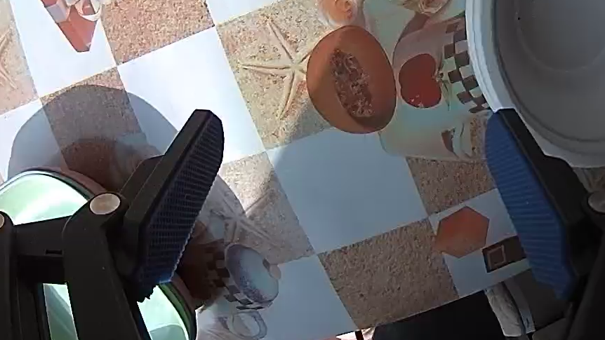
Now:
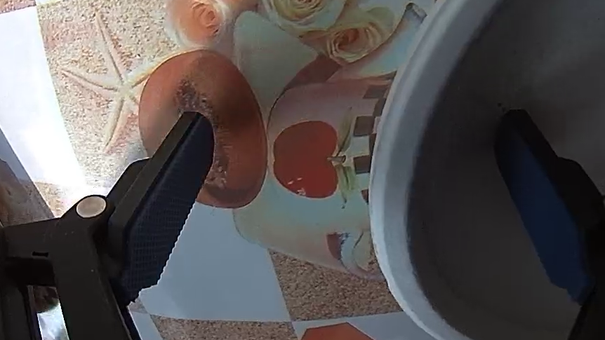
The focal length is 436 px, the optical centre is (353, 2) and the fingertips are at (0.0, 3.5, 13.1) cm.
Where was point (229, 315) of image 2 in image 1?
[380, 230]
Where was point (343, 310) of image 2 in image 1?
[462, 195]
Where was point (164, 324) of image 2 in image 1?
[330, 259]
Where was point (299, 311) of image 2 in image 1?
[432, 205]
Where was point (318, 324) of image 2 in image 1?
[447, 214]
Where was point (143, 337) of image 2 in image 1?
[295, 289]
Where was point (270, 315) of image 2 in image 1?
[412, 217]
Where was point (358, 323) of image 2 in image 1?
[474, 204]
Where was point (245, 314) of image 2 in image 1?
[392, 223]
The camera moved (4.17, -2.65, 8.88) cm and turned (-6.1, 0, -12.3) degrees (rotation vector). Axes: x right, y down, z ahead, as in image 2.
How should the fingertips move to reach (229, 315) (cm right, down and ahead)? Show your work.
In image 1: (380, 230)
Lens distortion: too large to triangulate
Depth ≈ 13.6 cm
Right of the camera ≈ -5.0 cm
Down from the camera ≈ 12.6 cm
Offset = (right, down, depth) − fingertips = (-5.0, 12.6, 13.6) − (0.0, 3.5, 13.1) = (-5.0, 9.1, 0.5) cm
If I closed now, would that point be between the fingertips? no
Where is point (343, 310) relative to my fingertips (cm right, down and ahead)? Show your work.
In image 1: (462, 195)
Lens distortion: too large to triangulate
Depth ≈ 13.6 cm
Right of the camera ≈ -0.4 cm
Down from the camera ≈ 11.8 cm
Offset = (right, down, depth) − fingertips = (-0.4, 11.8, 13.6) − (0.0, 3.5, 13.1) = (-0.4, 8.3, 0.5) cm
If I closed now, would that point be between the fingertips? no
